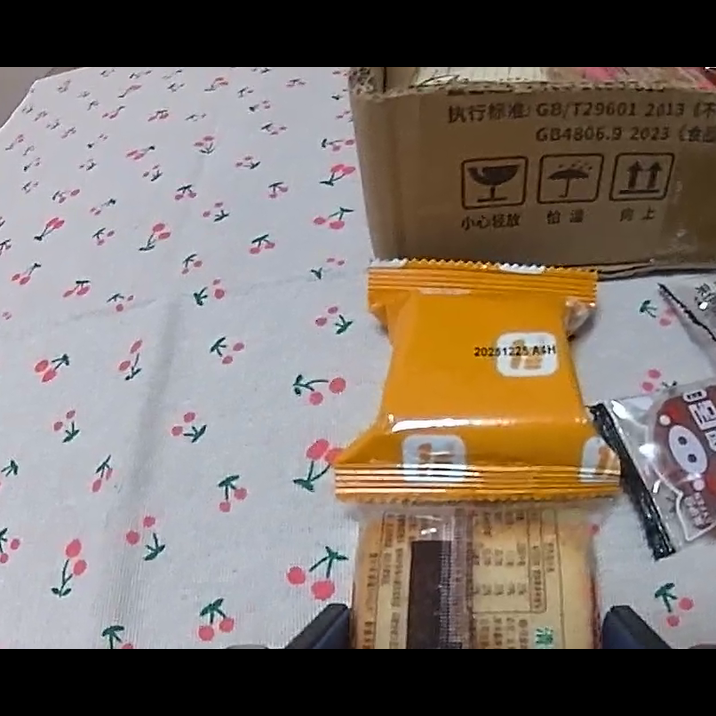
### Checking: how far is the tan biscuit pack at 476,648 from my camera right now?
13.2 cm

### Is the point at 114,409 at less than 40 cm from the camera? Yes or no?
Yes

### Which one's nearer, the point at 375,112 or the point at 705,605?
The point at 705,605

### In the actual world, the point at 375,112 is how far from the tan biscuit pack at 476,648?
14.1 cm

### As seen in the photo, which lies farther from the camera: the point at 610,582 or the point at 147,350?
The point at 147,350

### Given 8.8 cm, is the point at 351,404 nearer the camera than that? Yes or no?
No

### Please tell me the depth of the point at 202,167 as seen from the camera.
31.5 cm

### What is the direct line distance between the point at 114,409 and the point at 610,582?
16.9 cm

